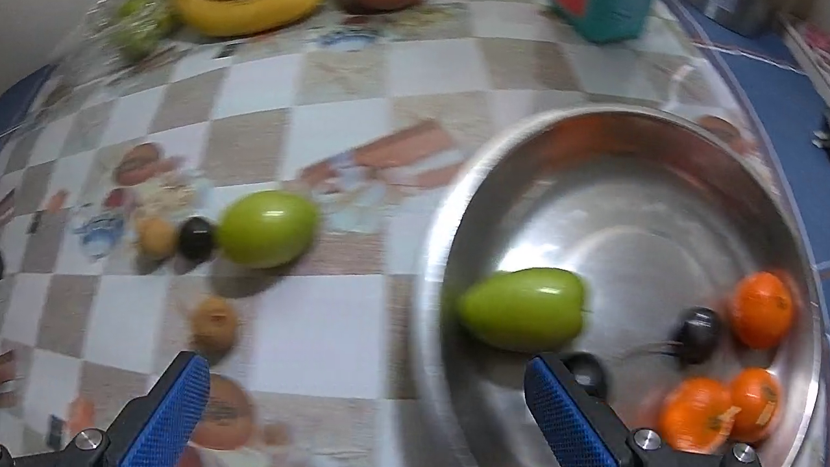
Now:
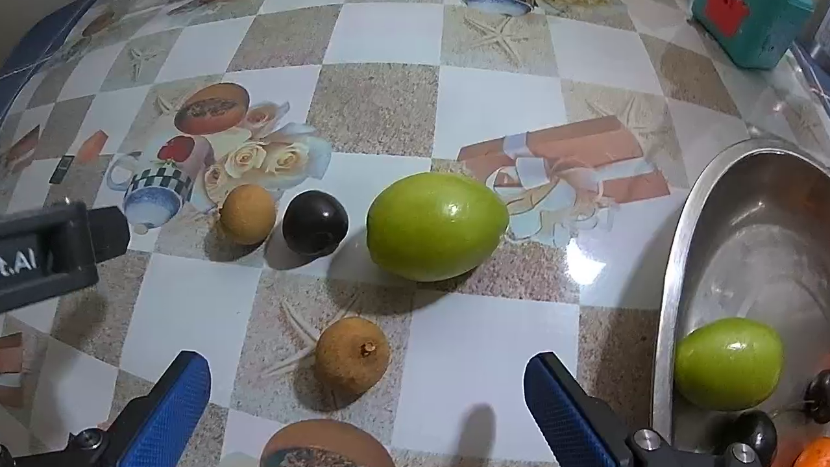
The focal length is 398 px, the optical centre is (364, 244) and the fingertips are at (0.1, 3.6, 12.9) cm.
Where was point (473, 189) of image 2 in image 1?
[290, 197]
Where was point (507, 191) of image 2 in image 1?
[329, 197]
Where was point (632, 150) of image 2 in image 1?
[444, 144]
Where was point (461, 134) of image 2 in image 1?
[302, 159]
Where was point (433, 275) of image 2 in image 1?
[265, 262]
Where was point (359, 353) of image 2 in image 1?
[211, 318]
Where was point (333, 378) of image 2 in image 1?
[201, 340]
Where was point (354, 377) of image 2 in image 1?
[209, 335]
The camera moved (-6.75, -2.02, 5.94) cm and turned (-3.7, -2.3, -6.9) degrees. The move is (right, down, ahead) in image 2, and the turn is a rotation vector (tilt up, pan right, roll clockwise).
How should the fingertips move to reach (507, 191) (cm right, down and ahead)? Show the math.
In image 1: (329, 197)
Lens distortion: small
Without the rotation = (329, 197) rotated by (3.7, 2.3, 6.9) degrees = (352, 168)
Parallax in x = 352 - 507 = -155 px
Pixels from centre = 352 - 364 = -12 px
Depth = (focal length * move right - pixels from centre * move ahead) / parallax = (398 * (-6.75) - (-12) * 5.94) / (-155) = (-2686.5 - (-71.28)) / (-155) = -2615.22 / (-155) = 16.9 cm
Right of the camera ≈ 6.4 cm
Down from the camera ≈ -2.4 cm
From the fingertips = (right, down, depth) - fingertips = (6.4, -2.4, 16.9) - (0.1, 3.6, 12.9) = (6.3, -6.0, 4.0) cm
Between the fingers? no
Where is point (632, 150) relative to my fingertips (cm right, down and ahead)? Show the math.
In image 1: (444, 144)
Lens distortion: too large to triangulate
Depth by eye ≈ 16.0 cm
Right of the camera ≈ 13.2 cm
Down from the camera ≈ -4.7 cm
From the fingertips = (right, down, depth) - fingertips = (13.2, -4.7, 16.0) - (0.1, 3.6, 12.9) = (13.1, -8.3, 3.1) cm
Between the fingers? no
